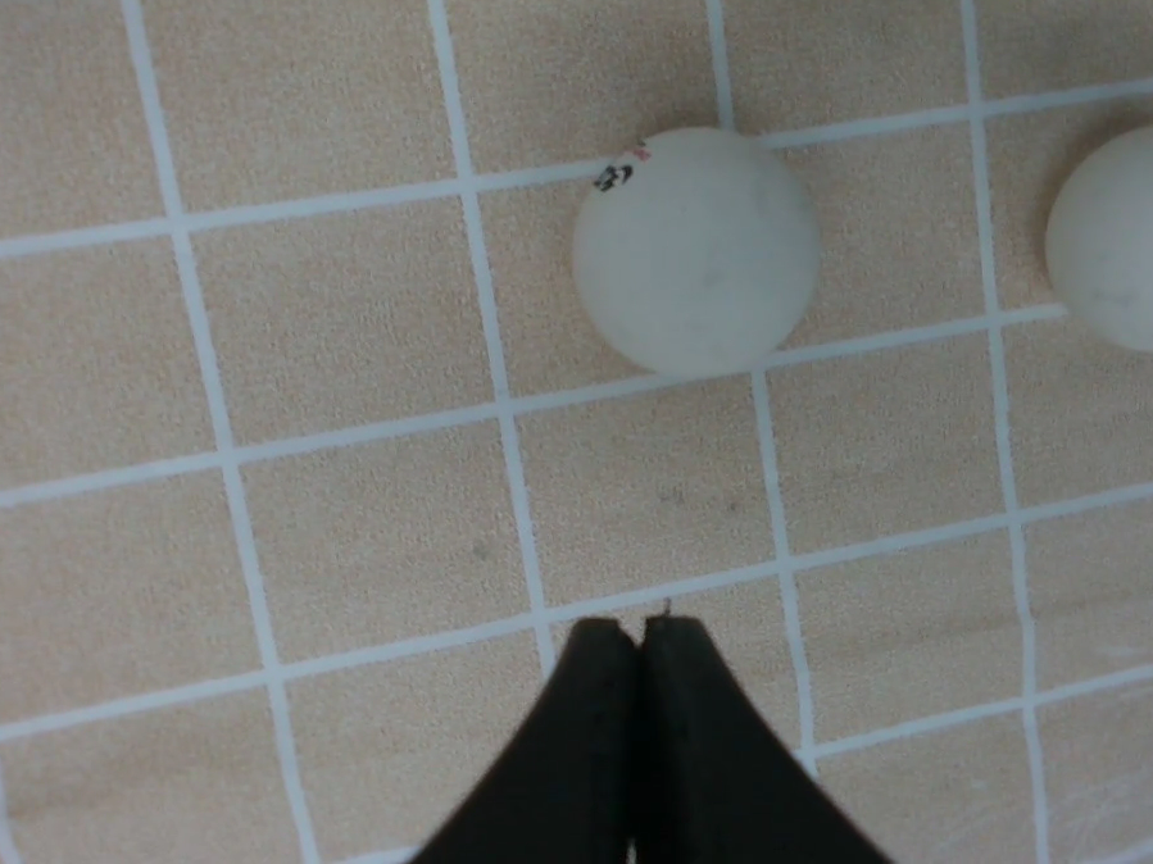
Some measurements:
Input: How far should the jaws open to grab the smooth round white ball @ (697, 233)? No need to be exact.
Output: About 4 centimeters
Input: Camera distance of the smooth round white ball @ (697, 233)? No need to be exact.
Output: About 17 centimeters
